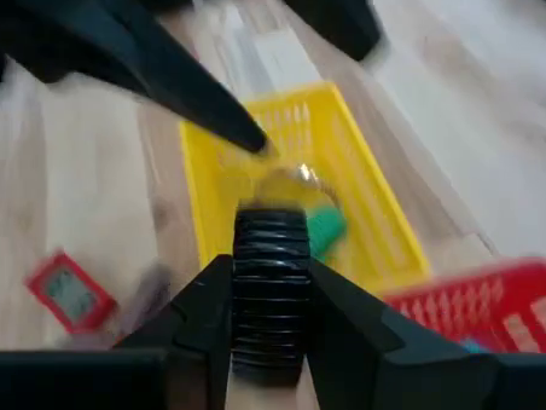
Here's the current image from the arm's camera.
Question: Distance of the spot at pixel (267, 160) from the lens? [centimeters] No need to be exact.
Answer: 31 centimeters

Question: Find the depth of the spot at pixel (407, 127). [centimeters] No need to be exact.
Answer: 33 centimeters

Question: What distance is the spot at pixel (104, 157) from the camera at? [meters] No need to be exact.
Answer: 0.34 meters

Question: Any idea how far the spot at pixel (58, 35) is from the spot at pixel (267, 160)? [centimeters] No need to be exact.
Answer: 23 centimeters

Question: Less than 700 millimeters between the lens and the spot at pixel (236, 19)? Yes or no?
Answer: yes

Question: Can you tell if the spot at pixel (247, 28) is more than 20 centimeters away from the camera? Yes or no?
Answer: yes

